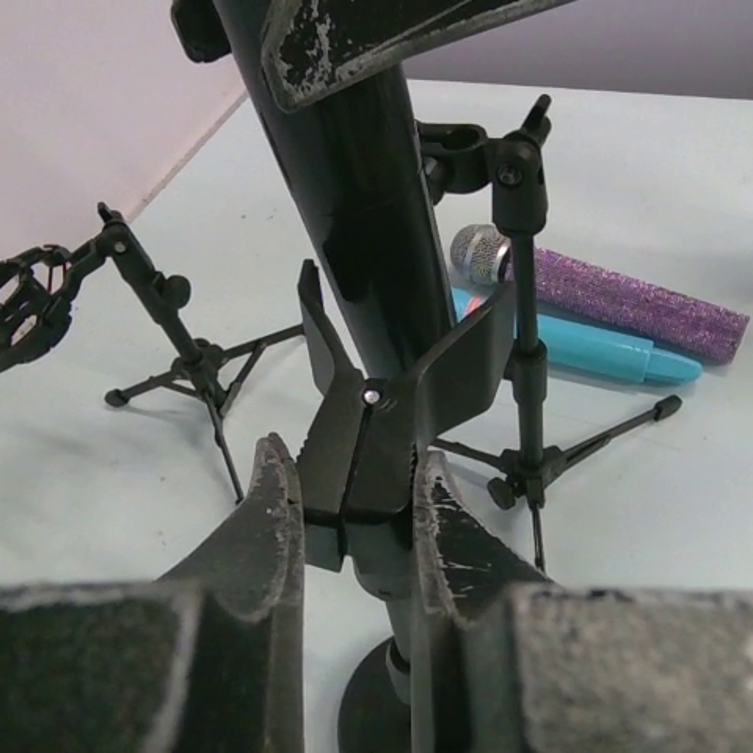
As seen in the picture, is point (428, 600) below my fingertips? Yes.
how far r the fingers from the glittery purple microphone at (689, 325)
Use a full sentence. From the fingertips, the distance to the glittery purple microphone at (689, 325) comes to 41.1 cm.
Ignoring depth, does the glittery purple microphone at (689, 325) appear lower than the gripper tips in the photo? No.
